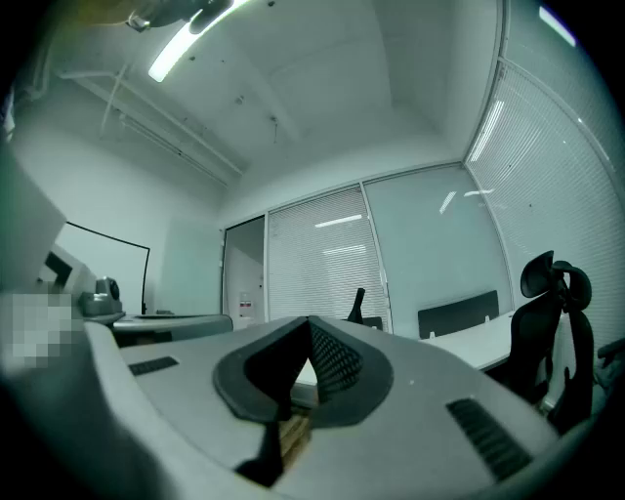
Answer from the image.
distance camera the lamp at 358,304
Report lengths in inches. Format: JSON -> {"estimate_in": 33.0}
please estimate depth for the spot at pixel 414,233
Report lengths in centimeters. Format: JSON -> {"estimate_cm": 119.8}
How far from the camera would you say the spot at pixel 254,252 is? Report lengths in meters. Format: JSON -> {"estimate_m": 2.384}
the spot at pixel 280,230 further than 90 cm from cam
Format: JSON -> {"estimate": true}
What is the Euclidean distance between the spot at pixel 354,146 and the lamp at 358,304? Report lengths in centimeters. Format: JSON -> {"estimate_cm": 183.9}
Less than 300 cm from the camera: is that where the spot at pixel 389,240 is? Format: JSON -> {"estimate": true}
